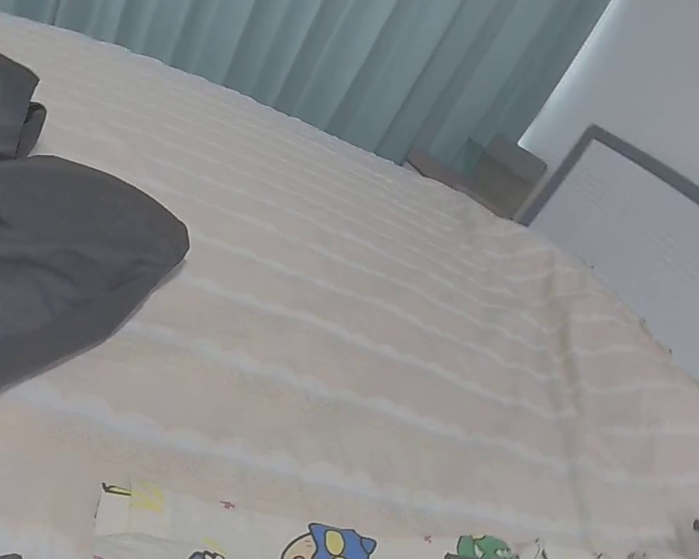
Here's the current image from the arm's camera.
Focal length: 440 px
Query: Can you measure the spot at (465,332) to the spot at (218,217)?
(A) 33.2 centimeters (B) 15.5 centimeters
Result: (A)
Query: Can you measure the spot at (351,477) to the spot at (430,40)?
(A) 156.7 centimeters (B) 445.5 centimeters (C) 264.3 centimeters
Result: (A)
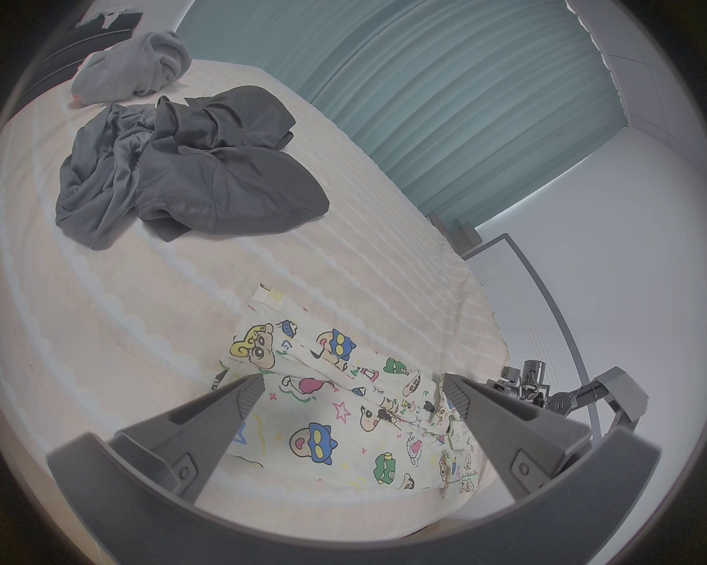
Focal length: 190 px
Query: Can you measure the spot at (232,210) to the spot at (441,270)?
(A) 42.6 centimeters (B) 84.3 centimeters
Result: (B)
Query: Can you measure the spot at (508,267) to the spot at (492,234)?
(A) 5.1 centimeters (B) 42.8 centimeters (C) 21.1 centimeters (D) 10.4 centimeters
Result: (B)
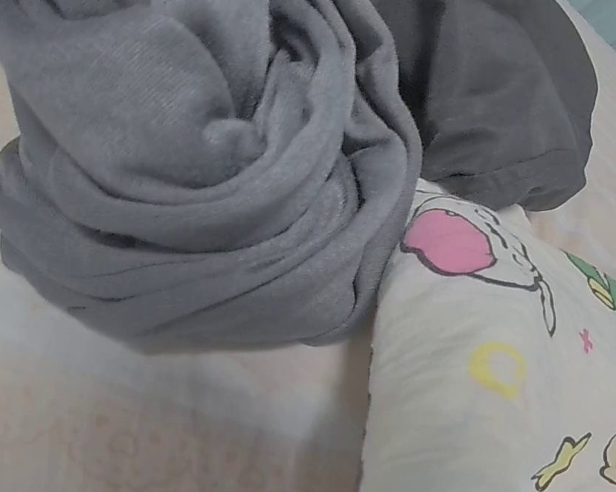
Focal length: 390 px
Query: Can you measure the spot at (450,110) to the spot at (577,215)?
(A) 27.4 centimeters (B) 10.6 centimeters (C) 6.6 centimeters (D) 17.1 centimeters
Result: (D)
Query: Can you measure the spot at (523,281) to the spot at (156,294)?
(A) 3.7 centimeters (B) 7.6 centimeters
Result: (B)
